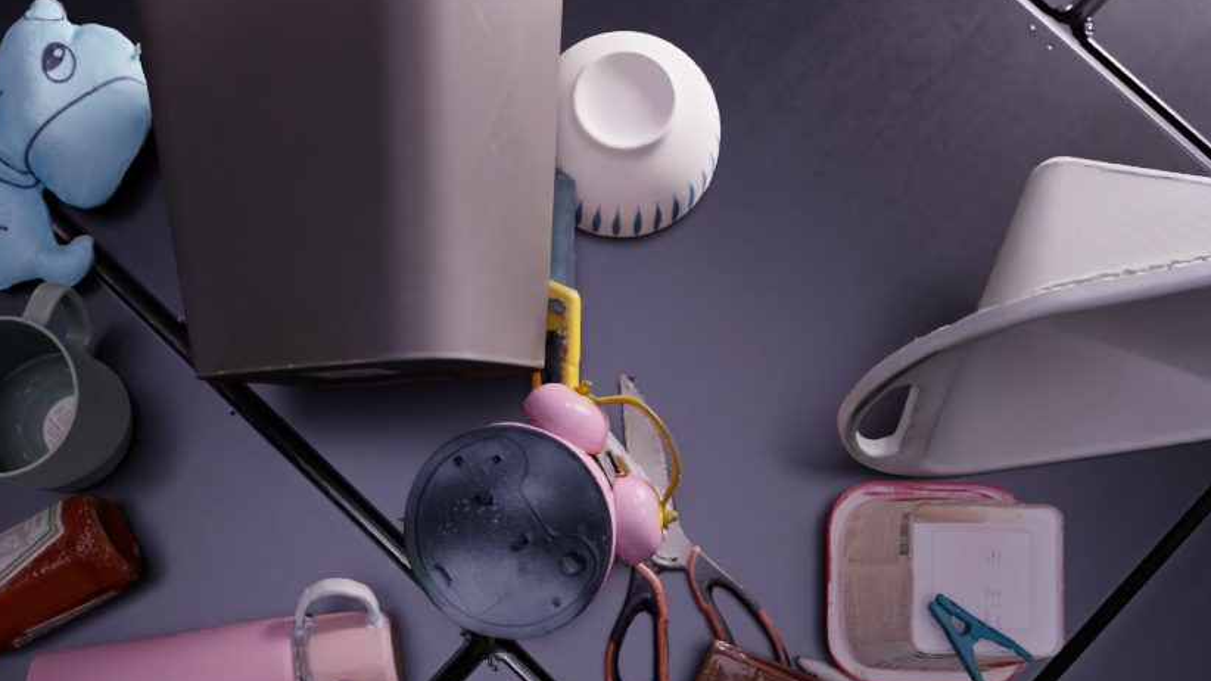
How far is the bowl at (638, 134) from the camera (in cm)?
77.8
